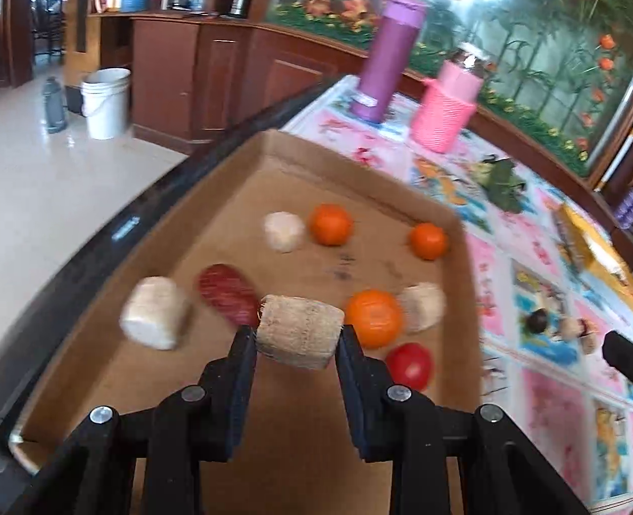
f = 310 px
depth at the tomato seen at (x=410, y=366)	16.3 cm
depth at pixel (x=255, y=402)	14.9 cm
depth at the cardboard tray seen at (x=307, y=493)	12.4 cm
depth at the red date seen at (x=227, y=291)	16.2 cm
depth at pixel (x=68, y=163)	121.1 cm
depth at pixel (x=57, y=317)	13.9 cm
